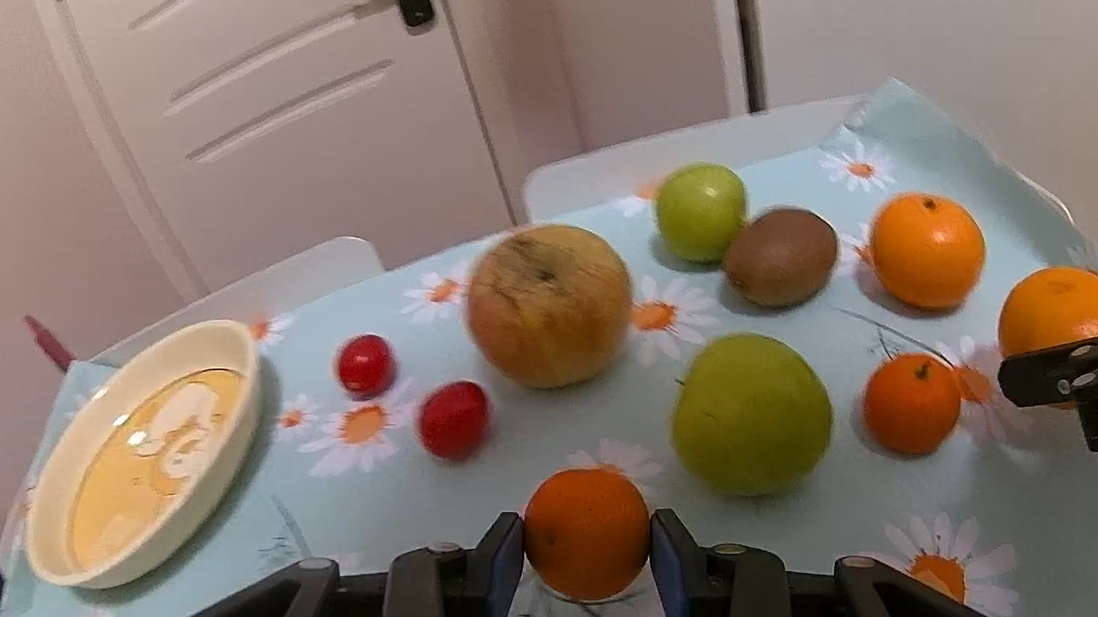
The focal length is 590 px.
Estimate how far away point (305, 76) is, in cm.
97.2
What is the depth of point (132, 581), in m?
0.234
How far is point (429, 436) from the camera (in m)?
0.239
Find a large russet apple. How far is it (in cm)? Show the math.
Position in the image: (551, 293)
Edges: (466, 306), (631, 306)
Apparent span = 631 - 466 = 165 px
Physical span ≈ 6.9 cm
Distance from the camera = focal length * physical span / apparent span = 590 * 6.9 / 165 = 24.7 cm
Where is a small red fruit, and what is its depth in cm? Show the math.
Position in the image: (455, 411)
Edges: (453, 383), (453, 459)
Apparent span = 459 - 383 = 76 px
Physical span ≈ 3.2 cm
Distance from the camera = focal length * physical span / apparent span = 590 * 3.2 / 76 = 24.8 cm
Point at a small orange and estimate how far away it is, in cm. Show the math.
Position in the image: (586, 521)
Edges: (586, 469), (586, 600)
Apparent span = 600 - 469 = 131 px
Physical span ≈ 3.5 cm
Distance from the camera = focal length * physical span / apparent span = 590 * 3.5 / 131 = 15.8 cm
